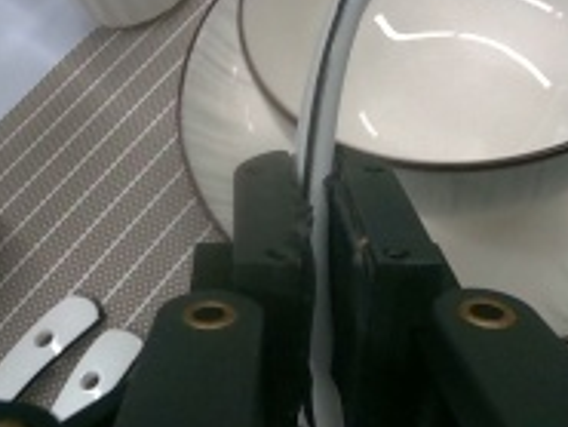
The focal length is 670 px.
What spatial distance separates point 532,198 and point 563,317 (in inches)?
1.51

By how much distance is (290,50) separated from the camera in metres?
0.195

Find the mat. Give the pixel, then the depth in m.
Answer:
[99, 161], 0.258 m

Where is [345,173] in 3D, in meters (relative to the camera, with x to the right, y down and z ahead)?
(0.009, -0.006, 0.106)

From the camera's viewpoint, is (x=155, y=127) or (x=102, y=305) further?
(x=155, y=127)

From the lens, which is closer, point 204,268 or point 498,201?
point 204,268

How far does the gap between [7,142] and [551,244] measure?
0.210m

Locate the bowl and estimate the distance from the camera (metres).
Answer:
(517,7), 0.213 metres

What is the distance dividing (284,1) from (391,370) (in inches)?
5.48

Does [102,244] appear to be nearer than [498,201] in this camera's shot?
No

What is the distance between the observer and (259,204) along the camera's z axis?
9.6 centimetres

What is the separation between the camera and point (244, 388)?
63 mm

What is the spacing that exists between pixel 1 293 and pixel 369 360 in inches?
7.62

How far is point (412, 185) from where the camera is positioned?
0.155 m

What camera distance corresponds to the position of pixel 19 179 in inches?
10.30

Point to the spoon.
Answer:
[333, 84]

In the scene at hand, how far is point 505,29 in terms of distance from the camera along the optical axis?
214 millimetres

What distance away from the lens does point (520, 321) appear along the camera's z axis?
7.4 cm

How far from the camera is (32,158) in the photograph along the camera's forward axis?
0.265m

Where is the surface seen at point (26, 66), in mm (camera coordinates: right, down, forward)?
(-117, -67, 291)
